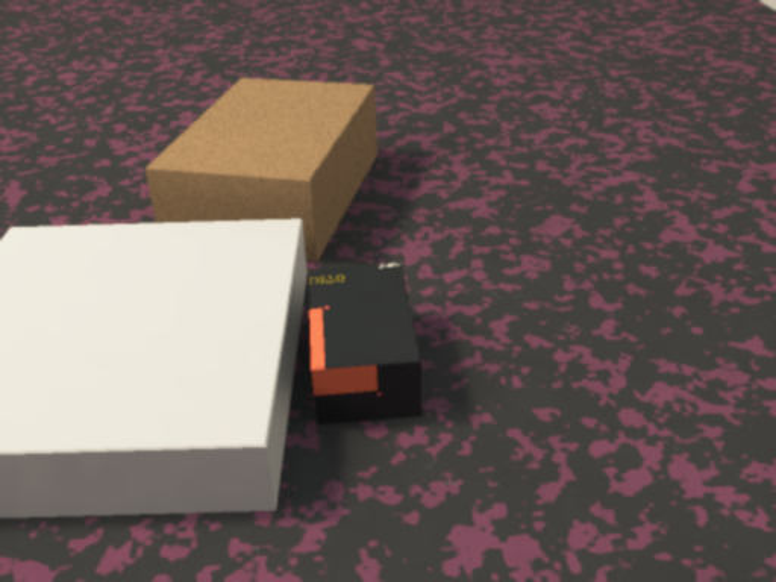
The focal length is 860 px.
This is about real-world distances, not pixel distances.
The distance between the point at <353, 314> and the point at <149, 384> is 9.4 cm.
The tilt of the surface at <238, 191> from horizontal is 90 degrees.
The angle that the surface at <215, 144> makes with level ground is 0 degrees.
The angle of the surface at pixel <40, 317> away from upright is 90 degrees.
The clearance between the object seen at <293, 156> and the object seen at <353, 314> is 5.7 cm.
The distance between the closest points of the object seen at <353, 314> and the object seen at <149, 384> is 0.7 cm.
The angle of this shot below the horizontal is 33 degrees.
